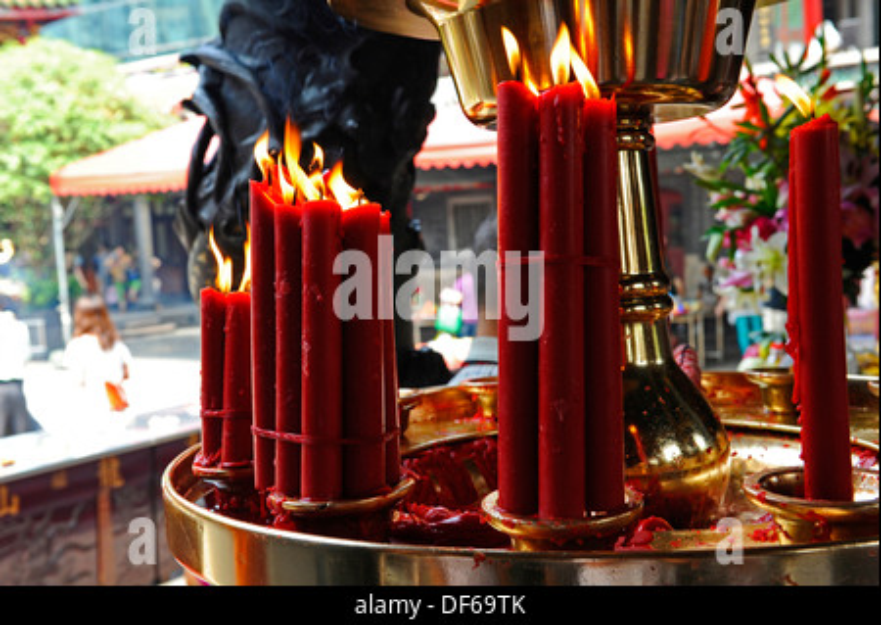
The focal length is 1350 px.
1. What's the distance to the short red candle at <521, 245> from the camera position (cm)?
71.0
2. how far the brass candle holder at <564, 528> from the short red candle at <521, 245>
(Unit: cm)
14.8
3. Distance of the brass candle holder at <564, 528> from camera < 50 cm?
No.
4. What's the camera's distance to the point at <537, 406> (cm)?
71.8
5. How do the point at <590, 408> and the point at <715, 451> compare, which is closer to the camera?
point at <590, 408>
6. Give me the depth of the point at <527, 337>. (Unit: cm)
71.0
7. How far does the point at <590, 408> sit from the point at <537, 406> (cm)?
2.8
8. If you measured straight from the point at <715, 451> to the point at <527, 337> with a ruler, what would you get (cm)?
29.0
